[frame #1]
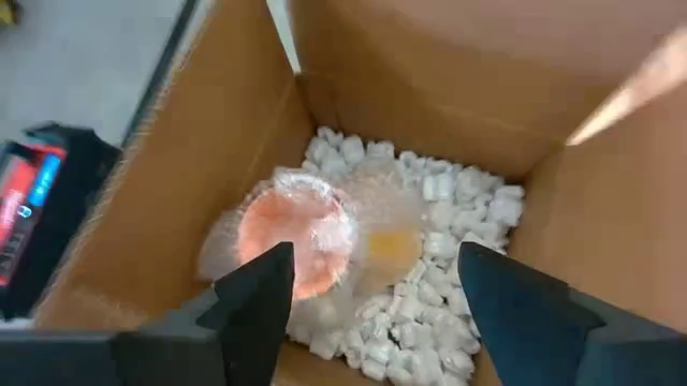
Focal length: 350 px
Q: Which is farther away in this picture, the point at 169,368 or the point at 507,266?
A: The point at 507,266.
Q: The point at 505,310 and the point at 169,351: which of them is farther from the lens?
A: The point at 505,310.
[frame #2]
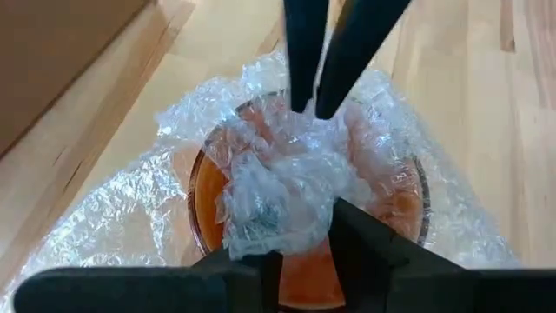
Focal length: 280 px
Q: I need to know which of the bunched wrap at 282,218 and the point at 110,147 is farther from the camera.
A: The point at 110,147.
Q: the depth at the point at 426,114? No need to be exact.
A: 23 cm.
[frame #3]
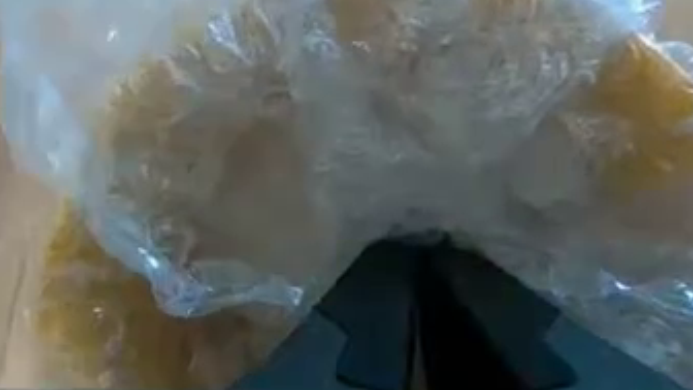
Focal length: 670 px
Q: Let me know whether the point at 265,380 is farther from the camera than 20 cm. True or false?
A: False.
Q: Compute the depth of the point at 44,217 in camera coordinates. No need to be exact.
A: 16 cm.
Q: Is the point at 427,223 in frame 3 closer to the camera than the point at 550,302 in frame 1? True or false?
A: False.
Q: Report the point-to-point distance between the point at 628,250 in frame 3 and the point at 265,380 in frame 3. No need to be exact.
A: 6 cm.
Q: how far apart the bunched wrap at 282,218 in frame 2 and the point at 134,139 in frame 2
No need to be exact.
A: 18 cm.
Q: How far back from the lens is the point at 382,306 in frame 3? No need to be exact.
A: 8 cm.
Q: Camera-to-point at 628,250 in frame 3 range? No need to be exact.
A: 10 cm.
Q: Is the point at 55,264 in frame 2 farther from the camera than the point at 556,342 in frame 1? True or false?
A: True.
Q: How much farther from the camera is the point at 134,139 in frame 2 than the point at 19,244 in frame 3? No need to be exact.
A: 6 cm.
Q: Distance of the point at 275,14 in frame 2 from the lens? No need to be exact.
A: 27 cm.
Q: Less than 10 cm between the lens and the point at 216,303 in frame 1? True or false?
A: True.
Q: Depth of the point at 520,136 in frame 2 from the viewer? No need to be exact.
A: 23 cm.
